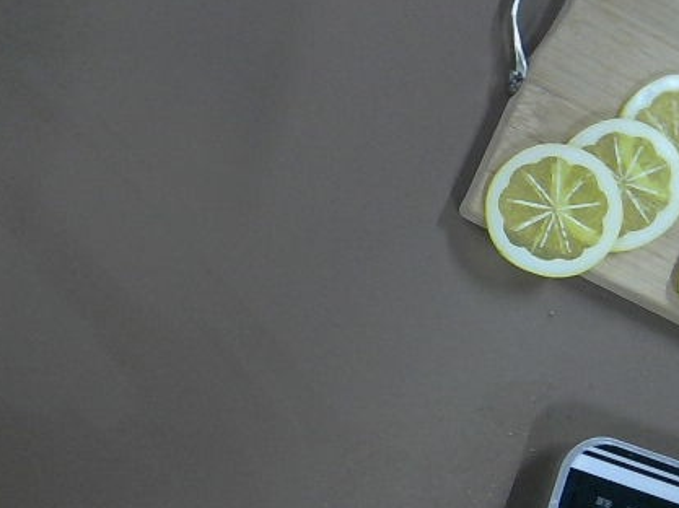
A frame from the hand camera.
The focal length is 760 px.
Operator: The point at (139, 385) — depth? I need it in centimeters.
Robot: Somewhere near 33.3 cm.
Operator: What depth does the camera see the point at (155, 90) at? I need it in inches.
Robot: Estimated at 13.6 in.
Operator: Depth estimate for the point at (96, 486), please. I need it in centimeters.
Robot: Estimated at 32.7 cm.
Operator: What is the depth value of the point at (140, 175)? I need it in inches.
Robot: 13.4 in or so.
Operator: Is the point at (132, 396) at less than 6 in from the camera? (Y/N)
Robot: N
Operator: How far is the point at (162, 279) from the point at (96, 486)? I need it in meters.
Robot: About 0.097 m apart.
